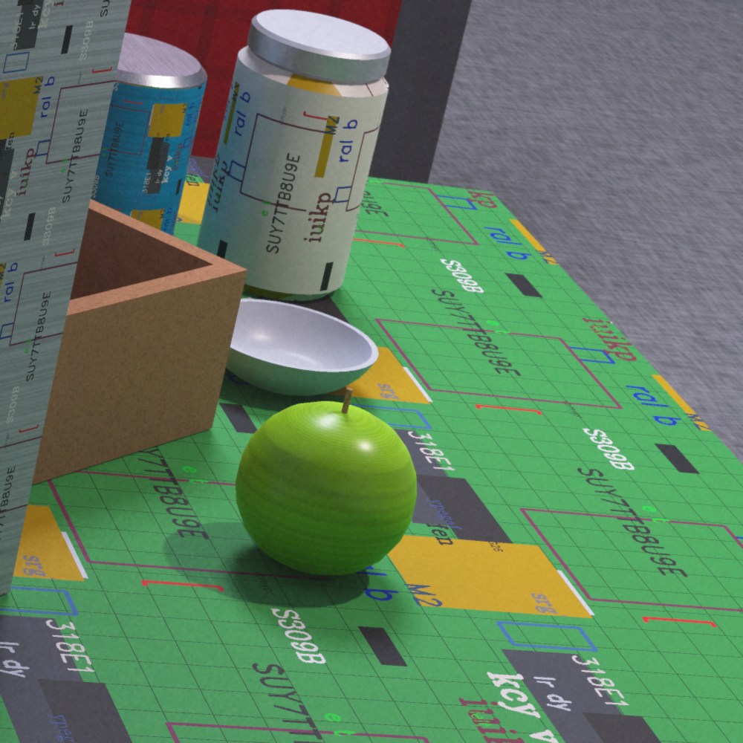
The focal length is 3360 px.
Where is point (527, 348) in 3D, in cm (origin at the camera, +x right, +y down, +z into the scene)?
(7.7, -1.1, 166.4)

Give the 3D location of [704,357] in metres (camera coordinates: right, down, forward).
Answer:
(0.459, -0.019, 4.628)

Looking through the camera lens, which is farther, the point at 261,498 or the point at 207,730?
the point at 261,498

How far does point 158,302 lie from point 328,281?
266 millimetres

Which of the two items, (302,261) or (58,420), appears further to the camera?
(302,261)

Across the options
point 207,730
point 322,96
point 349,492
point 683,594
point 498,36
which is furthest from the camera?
point 498,36

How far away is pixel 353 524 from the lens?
131.7 cm

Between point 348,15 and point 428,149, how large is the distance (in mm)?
1887

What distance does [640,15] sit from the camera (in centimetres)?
642.5

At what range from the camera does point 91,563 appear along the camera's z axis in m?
1.314

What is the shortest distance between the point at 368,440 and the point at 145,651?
13.5cm

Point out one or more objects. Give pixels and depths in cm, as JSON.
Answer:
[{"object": "jar", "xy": [296, 152], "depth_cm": 161.6}]

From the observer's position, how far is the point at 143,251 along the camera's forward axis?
1462 mm

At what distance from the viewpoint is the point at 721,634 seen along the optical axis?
1.388 m

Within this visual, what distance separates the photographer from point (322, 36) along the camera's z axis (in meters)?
1.625

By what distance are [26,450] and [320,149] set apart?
409 mm

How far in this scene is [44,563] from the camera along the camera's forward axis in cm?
130.4

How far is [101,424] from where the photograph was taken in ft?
4.579
